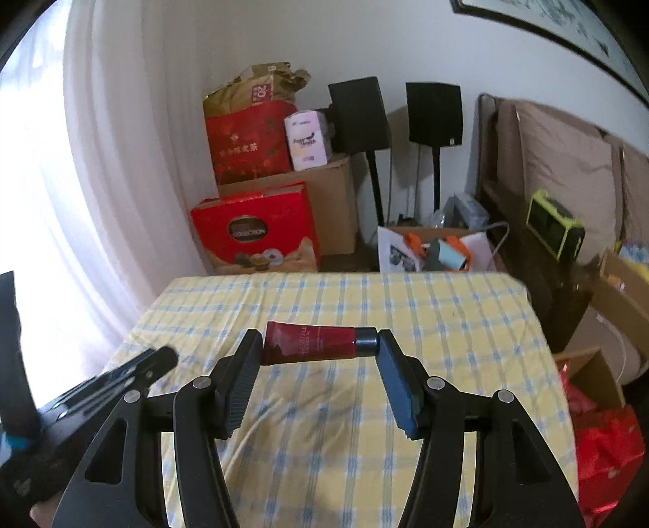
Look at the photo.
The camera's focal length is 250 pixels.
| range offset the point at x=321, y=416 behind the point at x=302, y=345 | 80 mm |
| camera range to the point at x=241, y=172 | 641 mm |
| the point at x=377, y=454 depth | 154 mm |
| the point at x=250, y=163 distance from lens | 624 mm |
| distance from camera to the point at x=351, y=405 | 198 mm |
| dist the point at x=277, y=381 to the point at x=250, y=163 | 580 mm |
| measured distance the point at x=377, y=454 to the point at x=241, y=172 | 691 mm |
